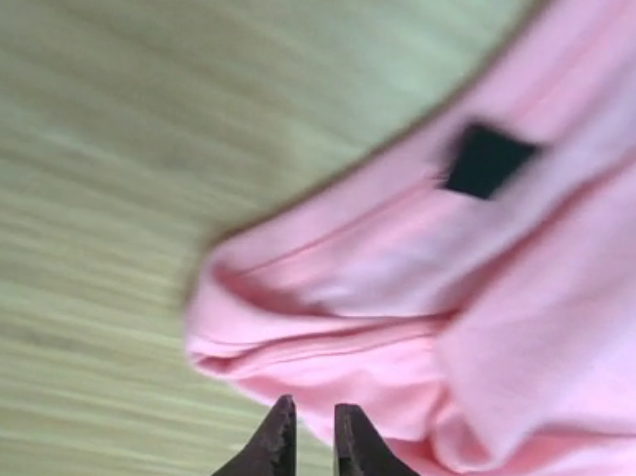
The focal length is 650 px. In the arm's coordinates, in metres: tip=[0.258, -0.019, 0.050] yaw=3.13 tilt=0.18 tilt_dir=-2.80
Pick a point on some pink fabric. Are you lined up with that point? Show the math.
Pink fabric: at (625, 330)
Spot straight below the gripper: (296, 300)
Gap right in the image ≈ 0.097 m
Gap up in the image ≈ -0.017 m
Image right, in the arm's axes = (cos(yaw), sin(yaw)) = (cos(3.13), sin(3.13)) = (-1.000, 0.012)
Image up, in the arm's axes = (-sin(yaw), cos(yaw)) = (-0.012, -1.000)
Move = gap right * image right + gap up * image up = 0.097 * (-1.000, 0.012) + (-0.017) * (-0.012, -1.000) = (-0.097, 0.018) m
Target = tip + move = (0.258, -0.019) + (-0.097, 0.018) = (0.161, -0.001) m
Distance to move = sqrt((-0.097)^2 + 0.018^2) = 0.099 m
Lined up (within 0.02 m)? 0.099 >= 0.02, so no
